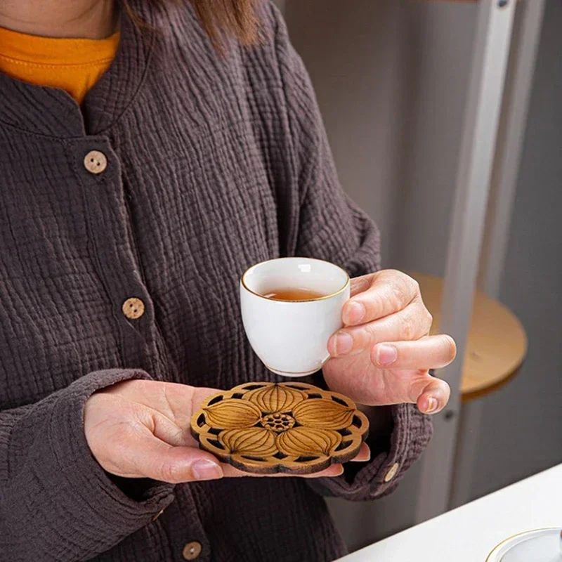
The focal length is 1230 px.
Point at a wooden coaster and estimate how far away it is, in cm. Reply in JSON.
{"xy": [279, 427], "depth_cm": 68.5}
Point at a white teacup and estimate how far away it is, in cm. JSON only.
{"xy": [292, 319], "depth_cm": 66.7}
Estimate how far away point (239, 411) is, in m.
0.699
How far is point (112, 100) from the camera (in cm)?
78.0
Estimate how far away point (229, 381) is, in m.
0.834
